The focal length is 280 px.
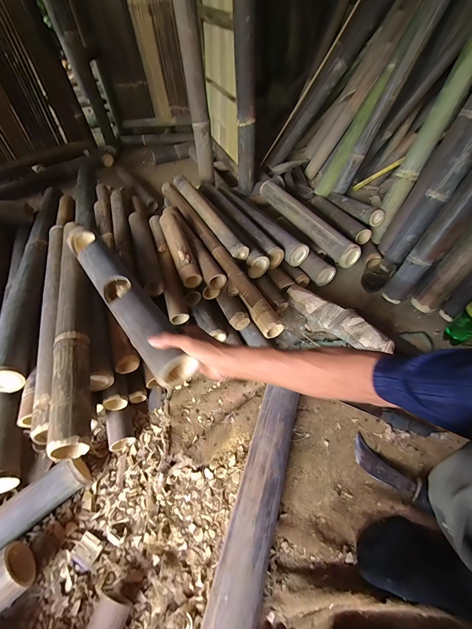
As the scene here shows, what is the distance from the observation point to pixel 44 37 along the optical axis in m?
1.174

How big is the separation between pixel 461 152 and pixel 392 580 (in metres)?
0.973

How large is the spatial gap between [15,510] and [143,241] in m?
0.634

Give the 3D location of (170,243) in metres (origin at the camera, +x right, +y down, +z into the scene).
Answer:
(-0.179, -0.193, 0.757)

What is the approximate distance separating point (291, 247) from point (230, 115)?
738mm

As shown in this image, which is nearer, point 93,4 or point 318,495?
point 318,495

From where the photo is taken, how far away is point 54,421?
1.457 feet

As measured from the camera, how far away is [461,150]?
731 millimetres

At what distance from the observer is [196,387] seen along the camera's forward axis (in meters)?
0.701

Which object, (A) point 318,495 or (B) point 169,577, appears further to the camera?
(A) point 318,495

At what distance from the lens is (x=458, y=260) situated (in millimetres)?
710

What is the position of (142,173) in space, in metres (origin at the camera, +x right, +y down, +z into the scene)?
(-0.501, -0.751, 1.478)

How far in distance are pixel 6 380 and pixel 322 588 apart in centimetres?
71.2

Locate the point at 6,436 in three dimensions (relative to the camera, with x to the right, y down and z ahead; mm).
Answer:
(-466, 247, 561)

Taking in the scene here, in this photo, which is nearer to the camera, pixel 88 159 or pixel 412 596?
pixel 412 596

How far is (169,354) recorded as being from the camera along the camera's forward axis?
45.4 centimetres

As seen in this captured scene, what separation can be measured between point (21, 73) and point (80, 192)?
68.0cm

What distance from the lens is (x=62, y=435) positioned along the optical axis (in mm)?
431

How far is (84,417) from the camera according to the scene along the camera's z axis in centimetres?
47.1

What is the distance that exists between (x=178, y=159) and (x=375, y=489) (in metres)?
1.683

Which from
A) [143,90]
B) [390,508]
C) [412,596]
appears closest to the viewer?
[412,596]

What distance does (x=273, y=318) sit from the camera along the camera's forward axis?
71.5cm

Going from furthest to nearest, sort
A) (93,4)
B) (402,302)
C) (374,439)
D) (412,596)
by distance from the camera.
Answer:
(93,4), (402,302), (374,439), (412,596)
